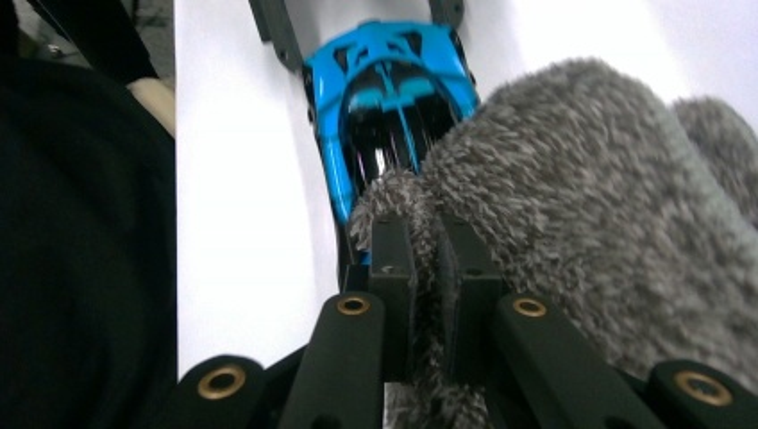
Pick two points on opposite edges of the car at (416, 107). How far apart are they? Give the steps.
True size ≈ 6.4 cm
Endpoints: (315, 134), (474, 92)
Apparent size = √((474 − 315)² + (134 − 92)²) = 164 px
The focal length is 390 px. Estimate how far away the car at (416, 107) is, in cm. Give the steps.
Distance = focal length × true size ÷ apparent size = 390 × 6.4 ÷ 164 = 15.2 cm
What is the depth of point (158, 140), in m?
0.292
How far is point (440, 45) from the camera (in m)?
0.158
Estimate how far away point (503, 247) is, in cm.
9.5
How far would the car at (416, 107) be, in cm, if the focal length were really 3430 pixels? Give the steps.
Distance = focal length × true size ÷ apparent size = 3430 × 6.4 ÷ 164 = 133.9 cm
